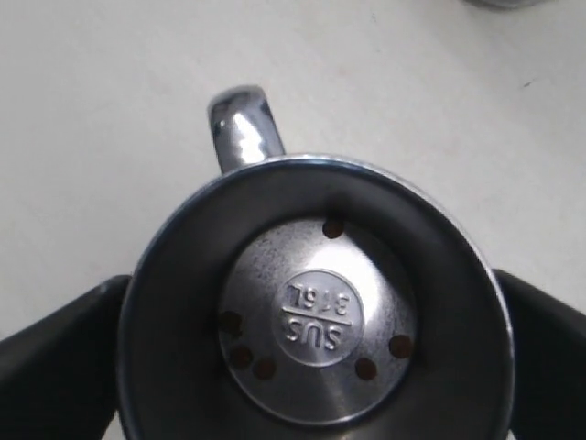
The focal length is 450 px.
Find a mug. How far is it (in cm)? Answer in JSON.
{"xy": [309, 300], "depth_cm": 13.4}
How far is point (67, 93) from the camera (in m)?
0.188
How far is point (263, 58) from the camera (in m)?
0.187
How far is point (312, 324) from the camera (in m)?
0.133
